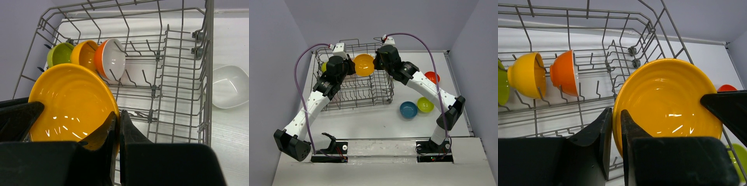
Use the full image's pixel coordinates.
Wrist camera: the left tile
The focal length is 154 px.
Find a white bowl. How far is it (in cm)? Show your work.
Position in the image: (229, 86)
Opposite edges: (230, 65), (230, 108)
Apparent size = 108 - 65 = 43 px
Physical size: about 10.8 cm
Distance from the camera = focal length * physical size / apparent size = 154 * 10.8 / 43 = 38.7 cm
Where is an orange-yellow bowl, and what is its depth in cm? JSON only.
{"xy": [83, 55], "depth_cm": 43.3}
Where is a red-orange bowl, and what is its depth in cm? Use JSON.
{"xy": [112, 58], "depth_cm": 43.7}
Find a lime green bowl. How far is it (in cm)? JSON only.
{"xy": [60, 54], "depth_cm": 47.5}
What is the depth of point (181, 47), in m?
0.449
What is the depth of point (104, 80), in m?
0.489
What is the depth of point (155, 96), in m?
0.426
